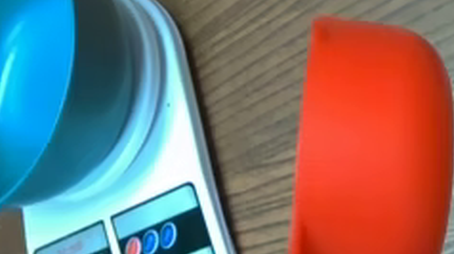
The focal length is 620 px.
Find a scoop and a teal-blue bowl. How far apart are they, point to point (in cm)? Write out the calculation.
Scoop: pixel (376, 123), depth ≈ 10.8 cm
Teal-blue bowl: pixel (12, 63), depth ≈ 41.6 cm
Offset across the image ≈ 21.1 cm
Depth offset = 41.6 - 10.8 = 30.8 cm
Distance = sqrt(offset across the image^2 + depth offset^2) = sqrt(21.1^2 + 30.8^2) = 37.3 cm
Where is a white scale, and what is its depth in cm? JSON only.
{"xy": [130, 251], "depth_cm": 37.4}
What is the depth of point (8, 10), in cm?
40.1
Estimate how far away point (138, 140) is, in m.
0.36
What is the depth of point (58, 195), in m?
0.39
